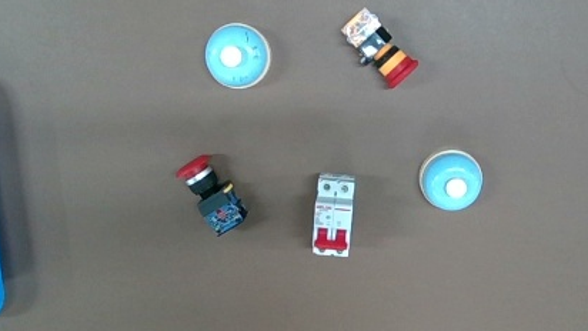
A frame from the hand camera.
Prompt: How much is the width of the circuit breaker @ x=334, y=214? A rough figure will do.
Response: 4 centimetres

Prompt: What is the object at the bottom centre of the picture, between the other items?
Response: A circuit breaker

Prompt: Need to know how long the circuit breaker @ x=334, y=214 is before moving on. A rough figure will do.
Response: 8 centimetres

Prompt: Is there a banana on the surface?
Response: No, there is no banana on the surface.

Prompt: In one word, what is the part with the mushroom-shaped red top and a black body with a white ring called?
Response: Button

